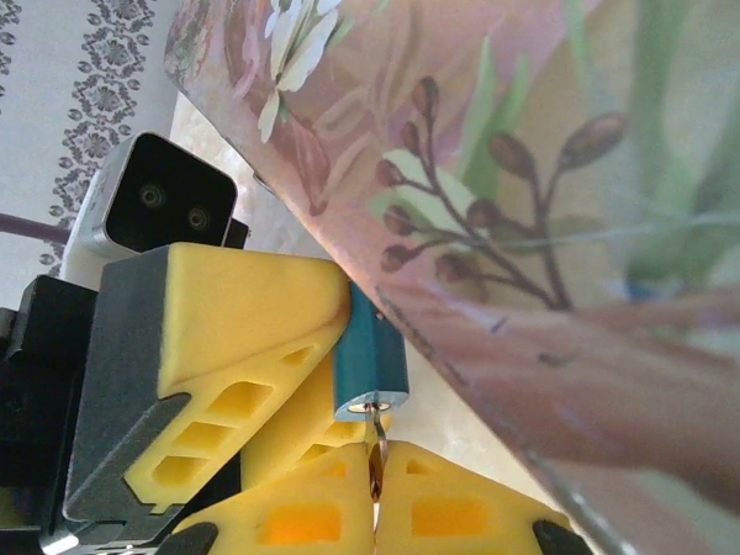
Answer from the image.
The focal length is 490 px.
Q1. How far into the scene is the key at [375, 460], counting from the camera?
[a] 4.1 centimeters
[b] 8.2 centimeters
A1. b

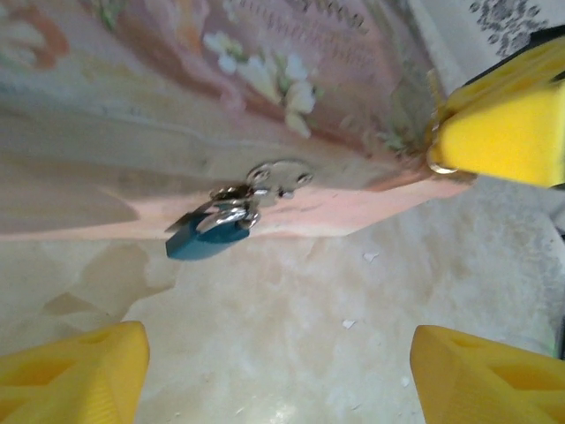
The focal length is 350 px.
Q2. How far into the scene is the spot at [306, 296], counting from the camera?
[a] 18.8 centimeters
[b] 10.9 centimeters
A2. a

